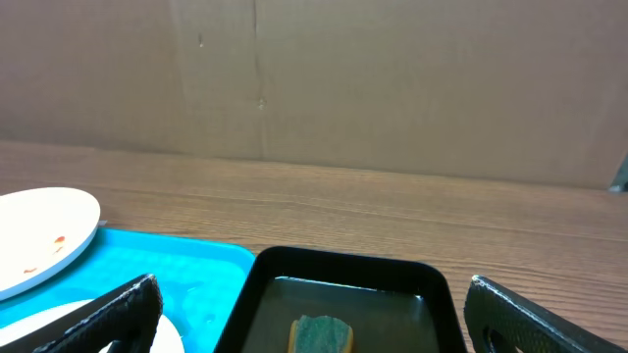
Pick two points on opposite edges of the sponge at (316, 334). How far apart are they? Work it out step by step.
Real span ≈ 5.1 cm
Edges: (289, 334), (352, 334)
Span in pixels = 352 − 289 = 63 px
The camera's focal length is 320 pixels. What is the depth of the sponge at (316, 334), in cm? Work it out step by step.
Distance = focal length × real span / span in pixels = 320 × 5.1 / 63 = 25.9 cm
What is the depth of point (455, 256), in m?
0.400
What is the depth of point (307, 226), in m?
0.452
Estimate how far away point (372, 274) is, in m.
0.332
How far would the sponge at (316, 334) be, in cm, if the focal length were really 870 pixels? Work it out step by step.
Distance = focal length × real span / span in pixels = 870 × 5.1 / 63 = 70.4 cm
